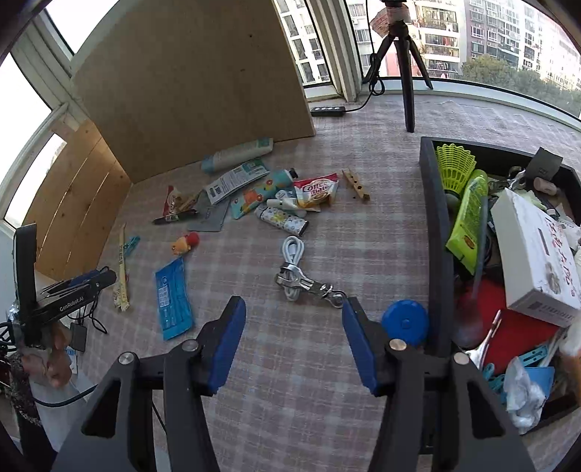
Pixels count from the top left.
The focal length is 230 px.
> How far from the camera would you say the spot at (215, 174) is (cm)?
41.3 centimetres
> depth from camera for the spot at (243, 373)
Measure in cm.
22.2 centimetres
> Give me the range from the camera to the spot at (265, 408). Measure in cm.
19.5 centimetres
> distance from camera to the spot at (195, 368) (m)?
0.064 metres
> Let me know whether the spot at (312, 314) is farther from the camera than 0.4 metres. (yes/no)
No
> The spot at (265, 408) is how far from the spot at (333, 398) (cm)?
7.5 centimetres
